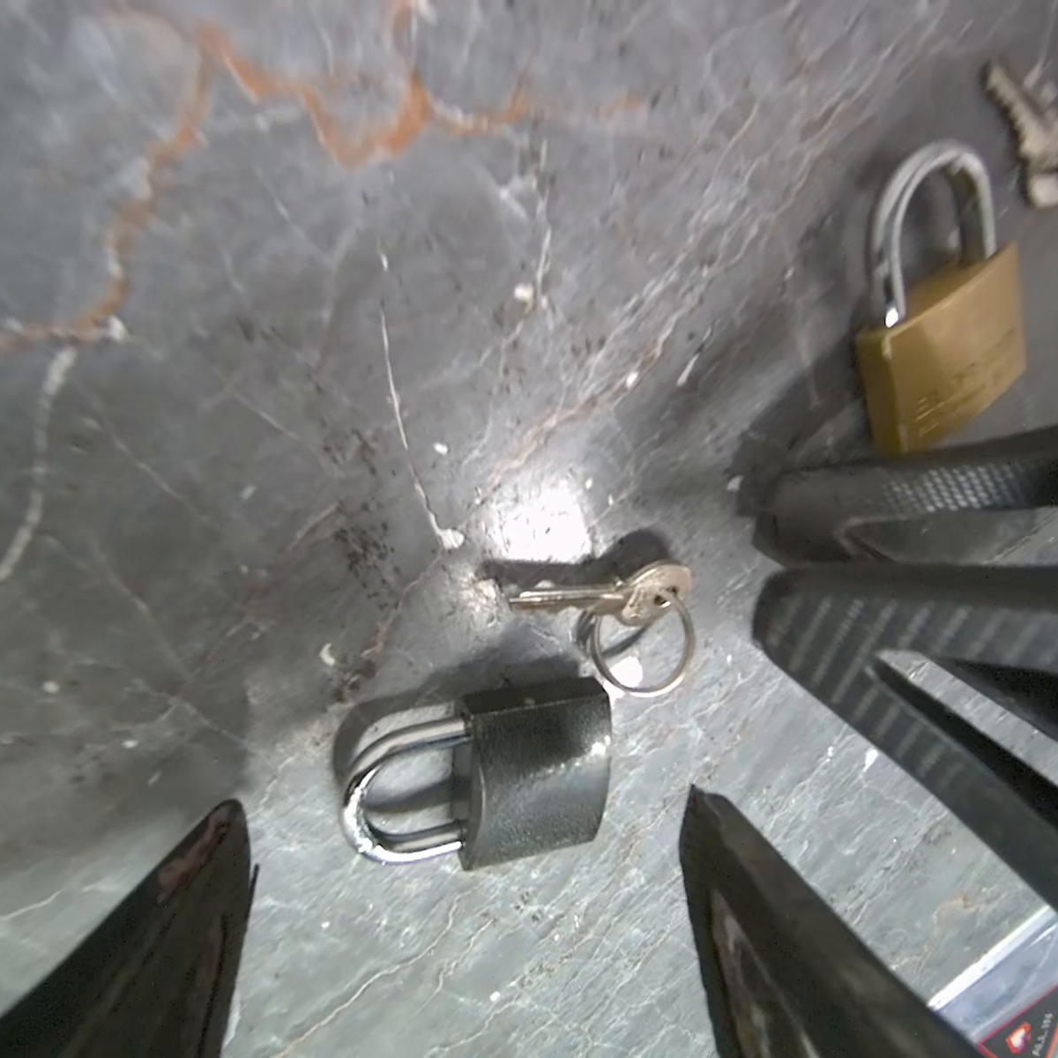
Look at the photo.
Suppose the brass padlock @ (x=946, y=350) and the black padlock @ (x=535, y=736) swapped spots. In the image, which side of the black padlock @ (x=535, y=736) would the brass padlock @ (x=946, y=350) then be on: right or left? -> left
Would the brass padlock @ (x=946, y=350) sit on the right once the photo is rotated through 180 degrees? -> no
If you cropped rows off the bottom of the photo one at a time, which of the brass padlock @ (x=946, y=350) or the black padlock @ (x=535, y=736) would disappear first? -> the black padlock
